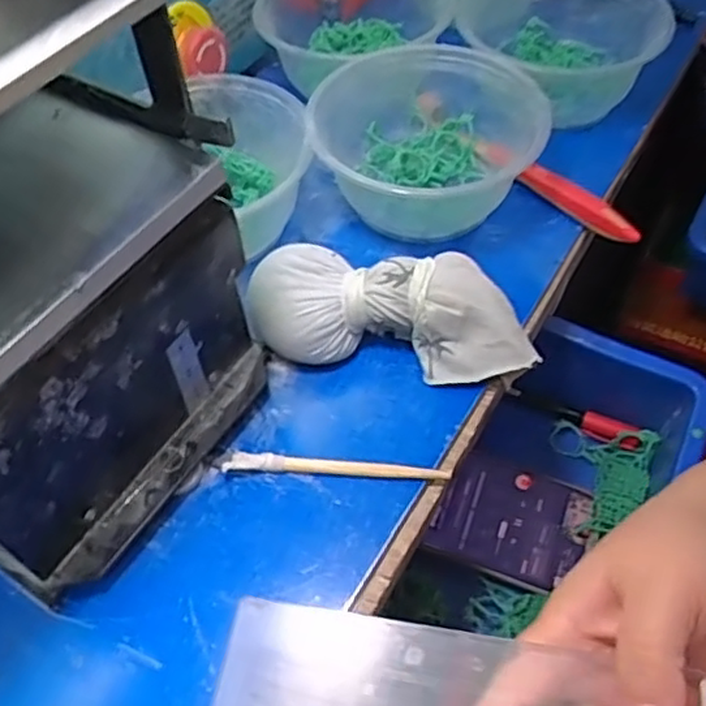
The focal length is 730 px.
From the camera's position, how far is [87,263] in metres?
0.24

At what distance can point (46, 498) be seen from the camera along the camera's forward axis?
29.3 cm

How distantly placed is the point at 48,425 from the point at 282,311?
0.13 m

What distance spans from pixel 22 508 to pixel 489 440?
0.31m

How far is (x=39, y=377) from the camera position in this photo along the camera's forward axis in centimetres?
25.6

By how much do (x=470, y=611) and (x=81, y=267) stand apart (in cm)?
32.0

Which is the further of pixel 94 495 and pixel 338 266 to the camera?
pixel 338 266

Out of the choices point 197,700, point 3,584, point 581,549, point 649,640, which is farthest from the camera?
point 581,549

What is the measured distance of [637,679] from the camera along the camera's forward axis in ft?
0.79

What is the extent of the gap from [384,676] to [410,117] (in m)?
0.35

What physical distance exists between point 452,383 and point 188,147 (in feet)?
0.58

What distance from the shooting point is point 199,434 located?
0.35 meters

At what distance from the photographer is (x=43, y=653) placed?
1.018ft

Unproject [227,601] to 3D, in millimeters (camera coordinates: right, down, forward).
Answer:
(-55, 108, 320)

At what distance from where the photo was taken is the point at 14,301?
235mm

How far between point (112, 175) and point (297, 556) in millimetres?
182

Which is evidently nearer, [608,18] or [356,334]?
[356,334]

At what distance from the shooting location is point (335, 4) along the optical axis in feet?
1.89

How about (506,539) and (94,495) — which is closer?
(94,495)

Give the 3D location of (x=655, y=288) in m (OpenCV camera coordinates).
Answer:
(0.271, -0.058, 0.657)

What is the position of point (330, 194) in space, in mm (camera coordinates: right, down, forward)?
(-15, -101, 469)

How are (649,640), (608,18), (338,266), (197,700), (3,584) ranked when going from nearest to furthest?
(649,640) → (197,700) → (3,584) → (338,266) → (608,18)

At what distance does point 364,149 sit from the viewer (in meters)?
0.47
